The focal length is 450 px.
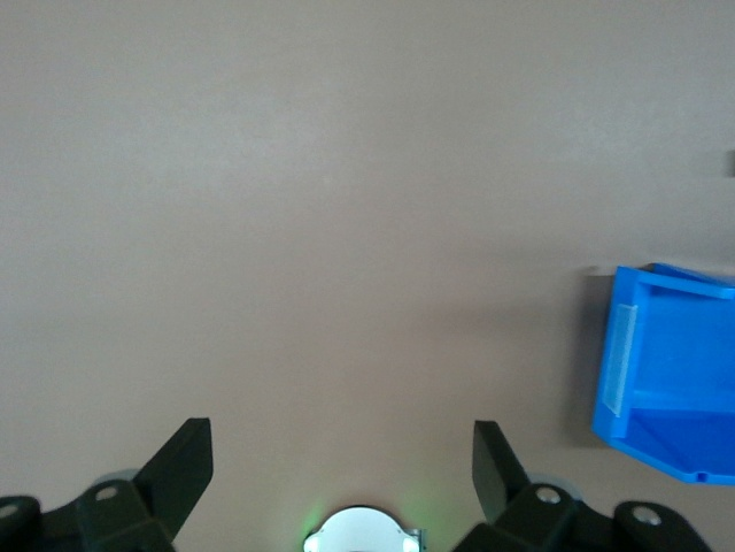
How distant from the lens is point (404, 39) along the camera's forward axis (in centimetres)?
56.4

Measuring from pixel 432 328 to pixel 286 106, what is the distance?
36.5 centimetres

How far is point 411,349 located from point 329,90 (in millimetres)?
374

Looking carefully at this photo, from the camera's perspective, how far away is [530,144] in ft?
1.913

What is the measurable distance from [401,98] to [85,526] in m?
0.574

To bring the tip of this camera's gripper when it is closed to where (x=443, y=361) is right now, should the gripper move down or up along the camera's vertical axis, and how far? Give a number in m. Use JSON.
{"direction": "down", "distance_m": 0.056}

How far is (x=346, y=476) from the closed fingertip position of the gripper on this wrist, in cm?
59.2

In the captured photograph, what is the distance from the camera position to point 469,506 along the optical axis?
2.300 feet

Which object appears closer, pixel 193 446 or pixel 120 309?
pixel 193 446

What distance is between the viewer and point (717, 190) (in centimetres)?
58.2

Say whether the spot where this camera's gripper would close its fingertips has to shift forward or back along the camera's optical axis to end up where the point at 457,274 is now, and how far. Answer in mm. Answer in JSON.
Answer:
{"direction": "forward", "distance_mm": 461}

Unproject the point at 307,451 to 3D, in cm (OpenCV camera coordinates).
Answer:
(-10.0, 26.6, 69.4)

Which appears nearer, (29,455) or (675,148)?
(675,148)

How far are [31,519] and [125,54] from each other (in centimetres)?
65.3

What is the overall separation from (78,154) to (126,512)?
66.9 centimetres

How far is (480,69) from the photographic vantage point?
22.30 inches

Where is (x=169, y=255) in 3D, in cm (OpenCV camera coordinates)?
(-29.1, -3.6, 64.0)

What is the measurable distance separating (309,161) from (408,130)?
0.138 meters

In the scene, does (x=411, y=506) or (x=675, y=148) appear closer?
(x=675, y=148)

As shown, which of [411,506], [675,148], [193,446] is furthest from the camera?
[411,506]

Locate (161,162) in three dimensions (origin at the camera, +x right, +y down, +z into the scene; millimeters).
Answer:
(-290, -163, 613)

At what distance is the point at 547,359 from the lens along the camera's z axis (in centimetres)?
64.4

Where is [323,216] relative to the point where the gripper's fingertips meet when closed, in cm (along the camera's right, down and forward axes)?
(-5.6, -15.1, 45.3)

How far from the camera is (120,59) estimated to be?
58.7 centimetres

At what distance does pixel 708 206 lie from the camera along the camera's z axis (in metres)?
0.587

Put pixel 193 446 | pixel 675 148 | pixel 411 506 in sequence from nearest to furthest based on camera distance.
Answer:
pixel 193 446, pixel 675 148, pixel 411 506

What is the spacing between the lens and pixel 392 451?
27.07 inches
